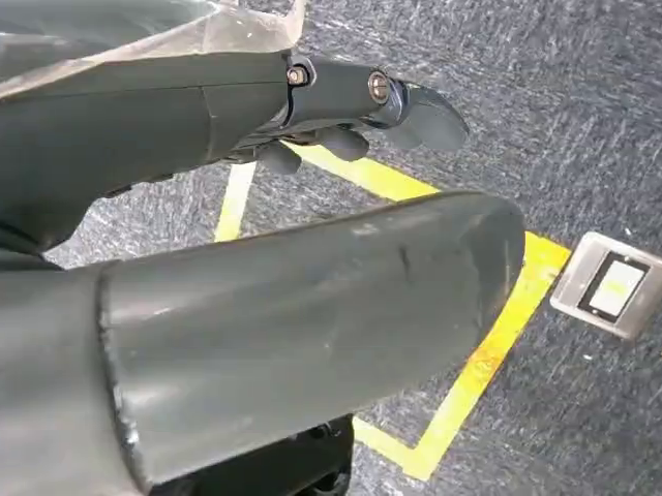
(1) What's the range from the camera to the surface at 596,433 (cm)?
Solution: 63.3 centimeters from the camera.
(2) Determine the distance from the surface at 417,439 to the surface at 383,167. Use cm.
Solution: That's roughly 47.7 centimeters.
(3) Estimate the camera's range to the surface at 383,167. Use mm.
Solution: About 666 millimeters.
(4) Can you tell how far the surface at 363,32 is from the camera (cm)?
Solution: The depth is 62.6 centimeters.
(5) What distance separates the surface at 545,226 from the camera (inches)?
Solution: It's 23.1 inches away.
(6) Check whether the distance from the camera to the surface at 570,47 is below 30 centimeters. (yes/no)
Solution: no
